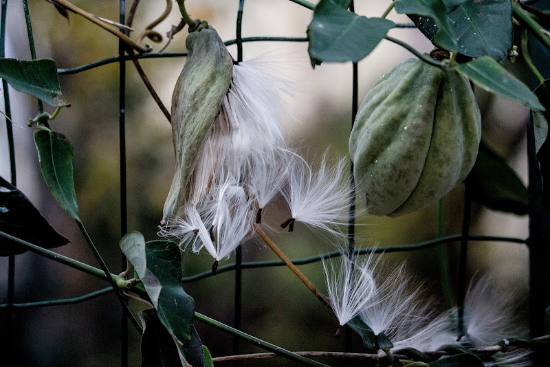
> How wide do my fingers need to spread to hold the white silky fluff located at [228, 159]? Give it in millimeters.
about 46 millimeters
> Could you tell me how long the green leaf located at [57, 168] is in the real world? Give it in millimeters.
about 44 millimeters
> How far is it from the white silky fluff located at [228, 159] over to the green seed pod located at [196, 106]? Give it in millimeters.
about 40 millimeters
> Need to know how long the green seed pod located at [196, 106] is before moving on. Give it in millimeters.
about 97 millimeters
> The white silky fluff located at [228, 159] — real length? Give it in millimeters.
about 110 millimeters
